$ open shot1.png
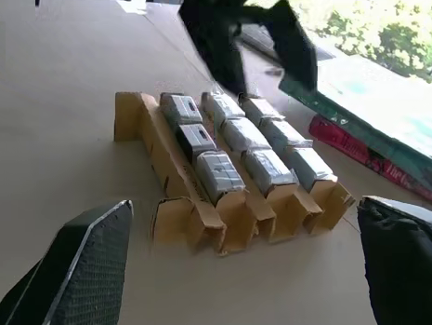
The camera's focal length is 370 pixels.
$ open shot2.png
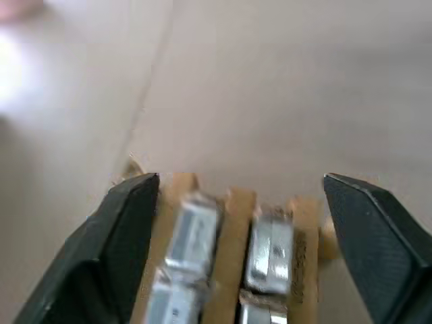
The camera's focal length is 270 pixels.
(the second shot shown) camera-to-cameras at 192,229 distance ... 152 mm.
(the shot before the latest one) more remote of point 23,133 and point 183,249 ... Point 23,133.
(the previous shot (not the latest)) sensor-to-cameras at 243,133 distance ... 314 mm.
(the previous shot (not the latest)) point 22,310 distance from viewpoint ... 56 mm.
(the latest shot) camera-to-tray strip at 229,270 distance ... 153 mm.
